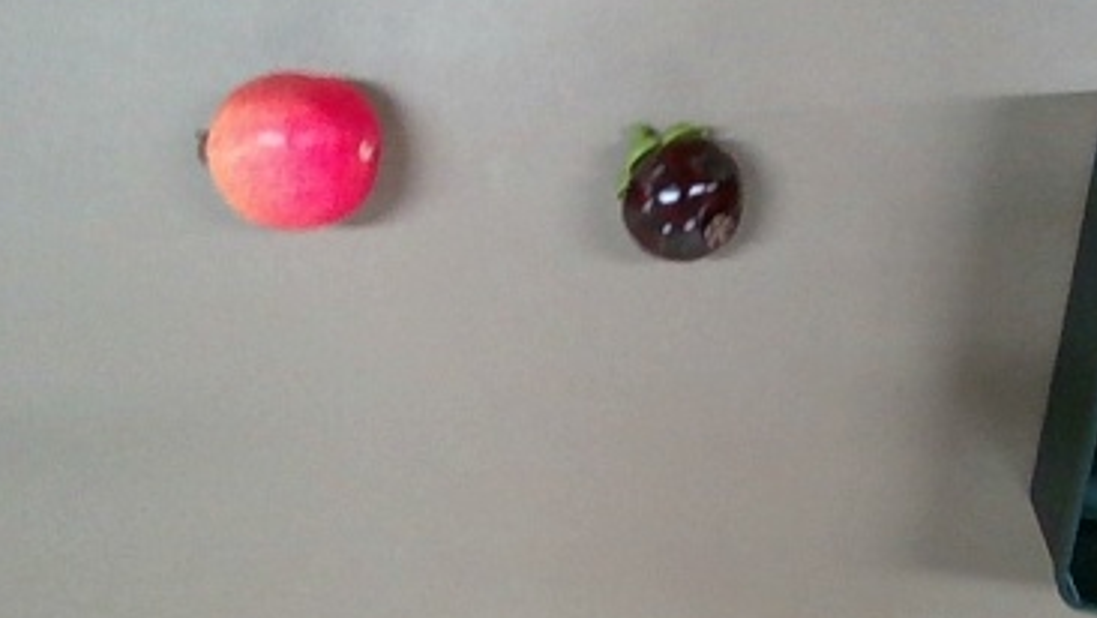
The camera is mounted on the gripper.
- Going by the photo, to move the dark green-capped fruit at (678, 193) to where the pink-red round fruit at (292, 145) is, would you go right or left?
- left
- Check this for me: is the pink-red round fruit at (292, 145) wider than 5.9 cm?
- yes
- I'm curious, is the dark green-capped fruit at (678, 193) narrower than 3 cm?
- no
